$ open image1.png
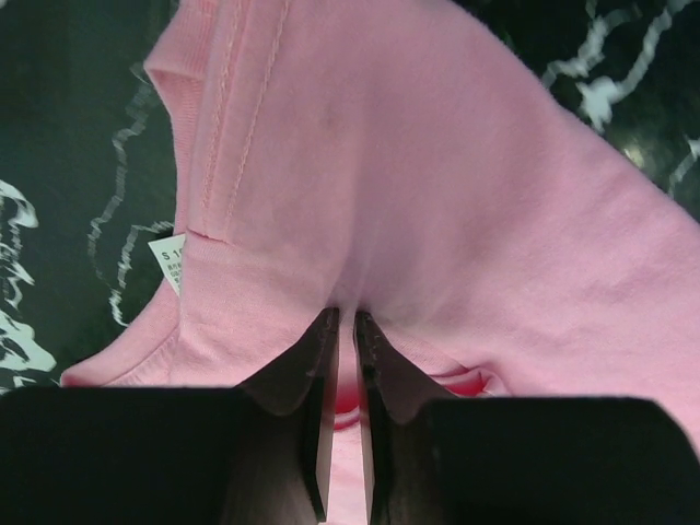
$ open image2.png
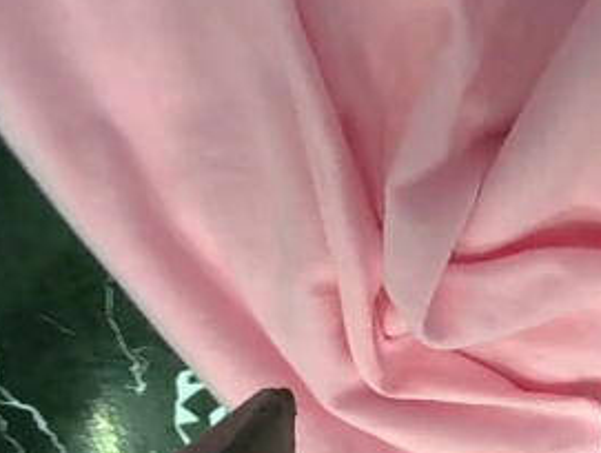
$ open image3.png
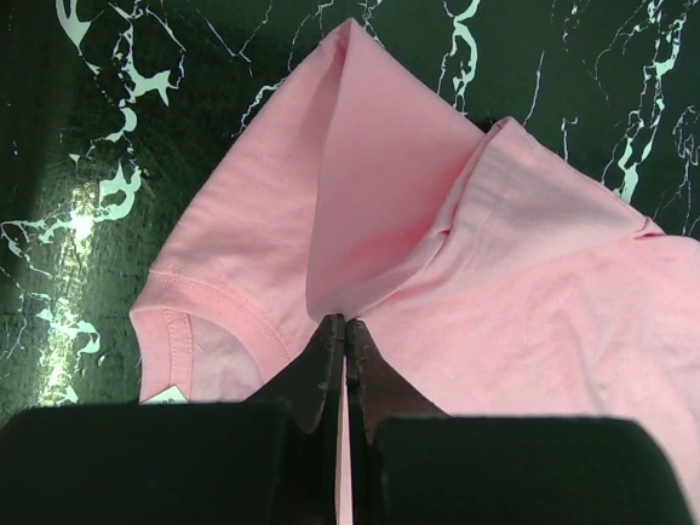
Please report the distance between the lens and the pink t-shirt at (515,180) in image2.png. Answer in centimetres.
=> 18.7 cm
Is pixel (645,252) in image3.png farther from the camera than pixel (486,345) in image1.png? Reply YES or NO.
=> YES
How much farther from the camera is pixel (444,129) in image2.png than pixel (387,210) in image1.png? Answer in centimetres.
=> 5.7 cm
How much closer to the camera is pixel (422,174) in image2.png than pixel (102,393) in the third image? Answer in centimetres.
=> 4.3 cm
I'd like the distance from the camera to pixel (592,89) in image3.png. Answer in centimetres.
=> 26.9 cm
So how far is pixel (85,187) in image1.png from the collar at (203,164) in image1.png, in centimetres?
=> 4.1 cm
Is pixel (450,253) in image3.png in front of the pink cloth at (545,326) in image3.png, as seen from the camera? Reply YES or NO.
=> YES
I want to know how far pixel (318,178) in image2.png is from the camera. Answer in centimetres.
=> 20.4 cm
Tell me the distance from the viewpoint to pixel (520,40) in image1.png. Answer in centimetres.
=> 9.9 cm
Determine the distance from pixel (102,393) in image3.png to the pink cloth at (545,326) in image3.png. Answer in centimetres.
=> 25.9 cm
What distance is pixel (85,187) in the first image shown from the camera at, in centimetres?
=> 13.5 cm
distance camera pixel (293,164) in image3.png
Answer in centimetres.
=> 23.1 cm
